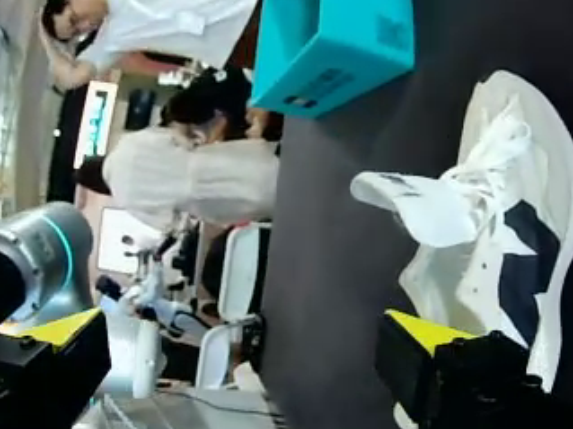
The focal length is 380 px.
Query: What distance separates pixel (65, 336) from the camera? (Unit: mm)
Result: ~85 mm
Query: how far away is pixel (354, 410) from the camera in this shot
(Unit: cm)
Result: ~49.7 cm
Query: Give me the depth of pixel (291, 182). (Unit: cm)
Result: ~89.5 cm
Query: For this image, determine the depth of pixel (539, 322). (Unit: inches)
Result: ~8.5 in
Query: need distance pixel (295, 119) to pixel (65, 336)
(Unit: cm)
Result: ~87.0 cm
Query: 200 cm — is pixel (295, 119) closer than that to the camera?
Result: yes
